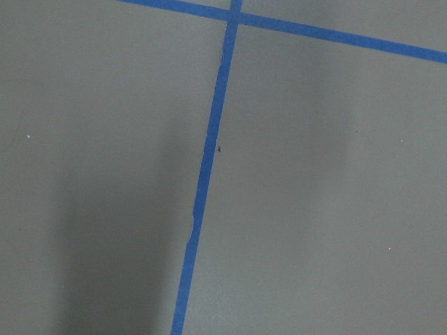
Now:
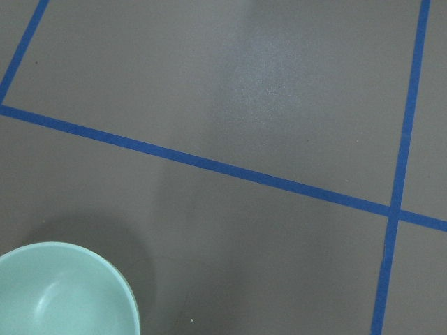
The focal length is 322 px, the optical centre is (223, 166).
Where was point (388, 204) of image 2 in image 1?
[228, 8]
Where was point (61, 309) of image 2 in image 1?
out of view
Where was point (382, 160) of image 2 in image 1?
out of view
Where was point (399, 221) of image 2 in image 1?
[239, 25]
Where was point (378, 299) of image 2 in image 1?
[215, 104]
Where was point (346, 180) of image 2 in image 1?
out of view
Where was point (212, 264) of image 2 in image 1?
[44, 82]
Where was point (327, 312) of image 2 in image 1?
[163, 120]
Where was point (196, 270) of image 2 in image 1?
[29, 89]
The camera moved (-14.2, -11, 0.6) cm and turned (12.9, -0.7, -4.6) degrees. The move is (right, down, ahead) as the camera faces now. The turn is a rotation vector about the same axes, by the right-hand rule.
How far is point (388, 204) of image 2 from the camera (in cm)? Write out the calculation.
Same point in image 1: (228, 8)
Lens distortion: small
With the camera's turn undone = (228, 8) rotated by (-12.9, 0.7, 4.6) degrees = (240, 91)
Disparity in x = 240 - 388 = -148 px
Pixels from centre = 240 - 223 = 17 px
Depth = (focal length × move right - pixels from centre × move ahead) / disparity = (322 × (-14.2) - 17 × 0.6) / (-148) = (-4572.4 - 10.2) / (-148) = -4582.6 / (-148) = 31.0 cm
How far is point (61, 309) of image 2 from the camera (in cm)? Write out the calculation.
Same point in image 1: out of view, so can't triangulate
Depth ≈ 27.4 cm
